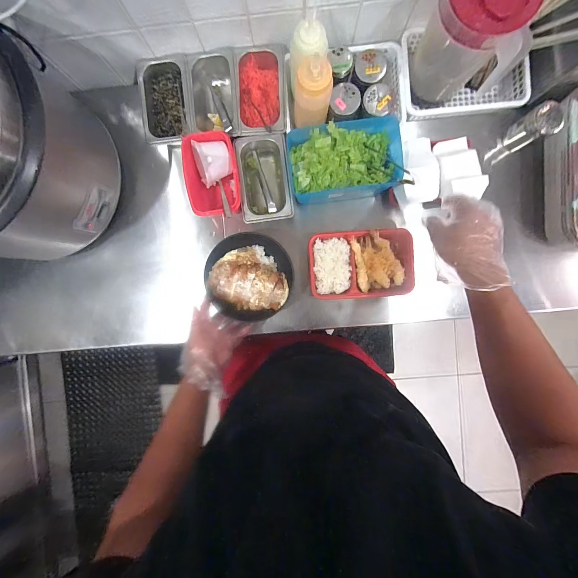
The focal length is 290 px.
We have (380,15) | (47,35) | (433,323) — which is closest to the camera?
(47,35)

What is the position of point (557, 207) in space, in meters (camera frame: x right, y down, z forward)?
(0.547, -0.167, 0.590)

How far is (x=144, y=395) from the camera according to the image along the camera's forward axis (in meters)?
1.663

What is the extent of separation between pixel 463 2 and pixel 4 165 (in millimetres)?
708

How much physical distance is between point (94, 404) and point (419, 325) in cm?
179.0

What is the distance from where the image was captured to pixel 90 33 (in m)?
0.536

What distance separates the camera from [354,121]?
1.913ft

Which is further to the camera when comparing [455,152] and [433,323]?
[433,323]

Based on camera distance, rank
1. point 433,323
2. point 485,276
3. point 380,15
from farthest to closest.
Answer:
point 433,323 > point 380,15 > point 485,276

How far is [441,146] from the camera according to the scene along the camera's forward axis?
0.611 m

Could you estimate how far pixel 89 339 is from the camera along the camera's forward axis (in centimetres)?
73.8

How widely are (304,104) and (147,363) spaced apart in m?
1.571

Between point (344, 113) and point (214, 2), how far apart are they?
0.959ft

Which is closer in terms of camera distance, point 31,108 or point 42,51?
point 31,108

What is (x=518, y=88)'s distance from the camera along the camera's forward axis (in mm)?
603

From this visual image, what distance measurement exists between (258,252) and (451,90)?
0.538m

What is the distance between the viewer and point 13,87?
0.399 metres

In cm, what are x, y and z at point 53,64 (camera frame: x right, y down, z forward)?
(-43.3, -41.3, 53.3)

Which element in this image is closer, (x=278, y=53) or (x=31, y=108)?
(x=31, y=108)

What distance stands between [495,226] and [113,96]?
0.782 metres

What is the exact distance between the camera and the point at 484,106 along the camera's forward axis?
0.635 m

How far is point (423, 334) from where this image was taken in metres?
1.396

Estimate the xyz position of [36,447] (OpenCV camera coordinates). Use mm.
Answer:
(-1314, 826, 1504)
